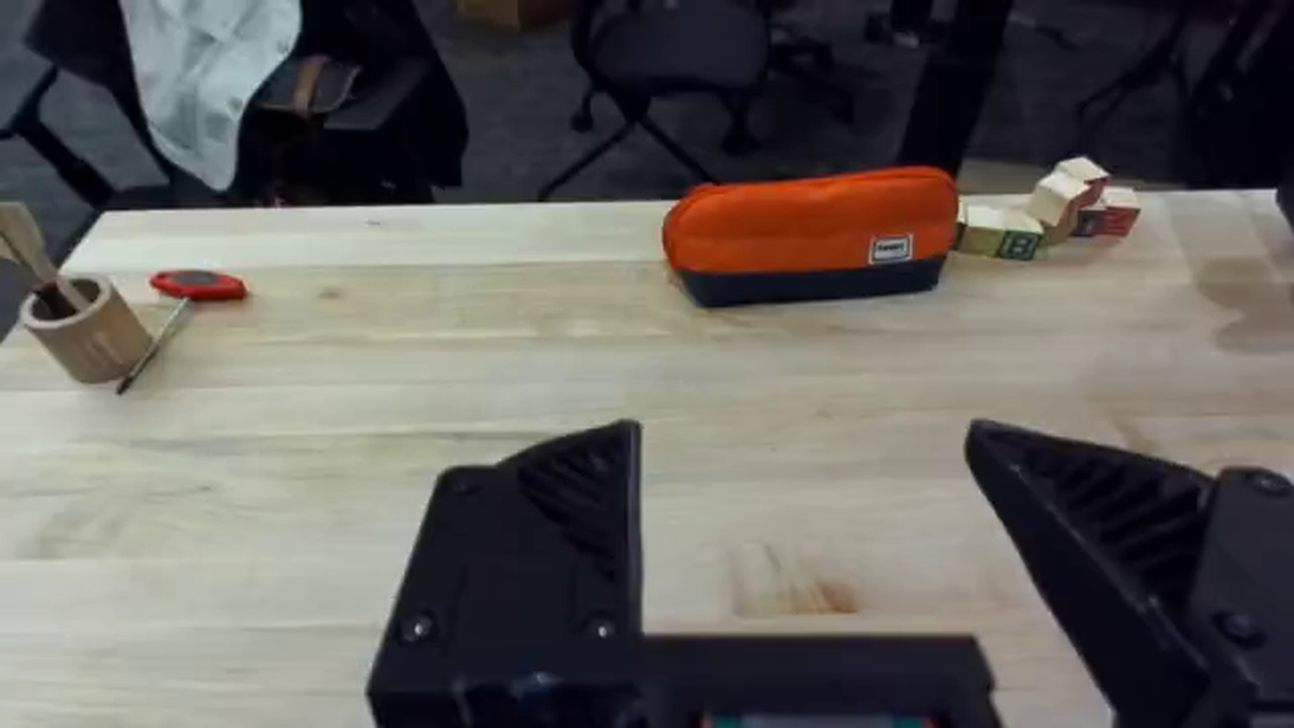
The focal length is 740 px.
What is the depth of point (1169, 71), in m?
2.42
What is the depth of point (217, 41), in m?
1.00
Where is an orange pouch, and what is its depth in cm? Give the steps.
Position in the image: (842, 235)
Endpoints: (666, 251), (954, 225)
Size in pixels = √((954 − 666)² + (251 − 225)²) = 289 px
True size ≈ 22.8 cm
Distance = focal length × true size ÷ size in pixels = 740 × 22.8 ÷ 289 = 58.4 cm
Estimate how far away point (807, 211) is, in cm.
55.3
